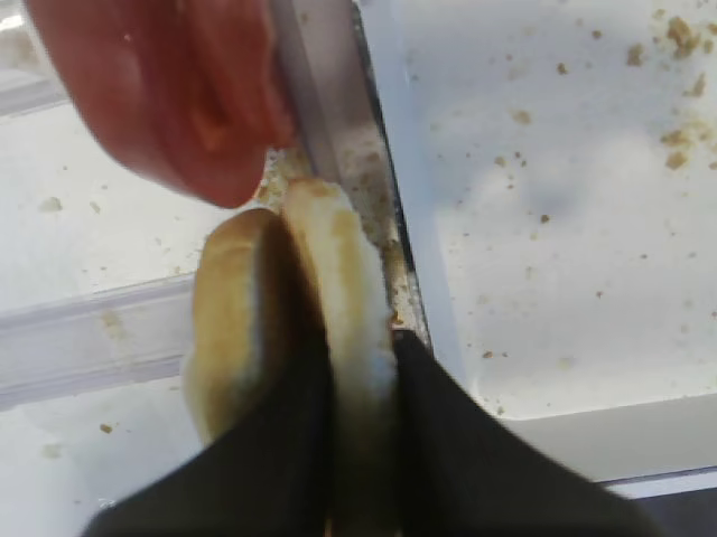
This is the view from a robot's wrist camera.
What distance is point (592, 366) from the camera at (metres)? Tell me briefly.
The estimated depth of point (592, 366) from the camera is 0.195 meters.
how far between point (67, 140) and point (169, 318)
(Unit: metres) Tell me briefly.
The Euclidean distance from point (67, 140) to point (169, 318) measures 0.069 meters.
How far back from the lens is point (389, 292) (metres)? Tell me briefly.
The camera is separated from point (389, 292) by 0.190 meters.
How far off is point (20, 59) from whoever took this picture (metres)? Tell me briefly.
Point (20, 59) sits 0.166 meters from the camera.
